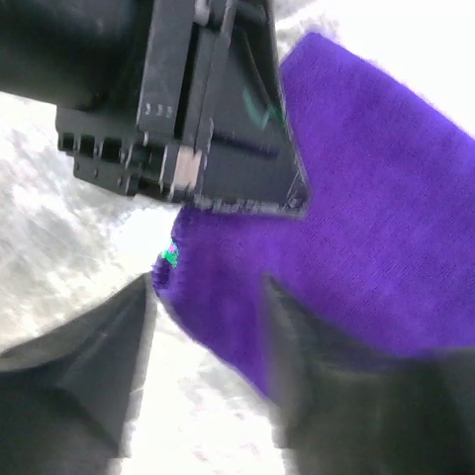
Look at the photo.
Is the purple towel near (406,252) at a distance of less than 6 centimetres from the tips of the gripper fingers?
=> no
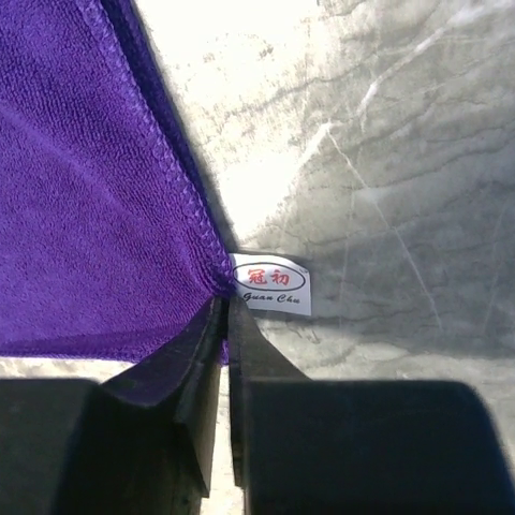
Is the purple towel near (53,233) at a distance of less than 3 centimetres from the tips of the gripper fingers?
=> no
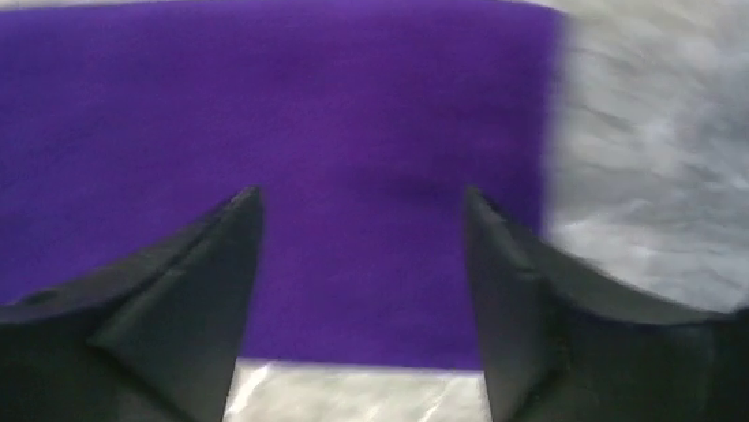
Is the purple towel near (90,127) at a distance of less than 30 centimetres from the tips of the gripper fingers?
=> yes
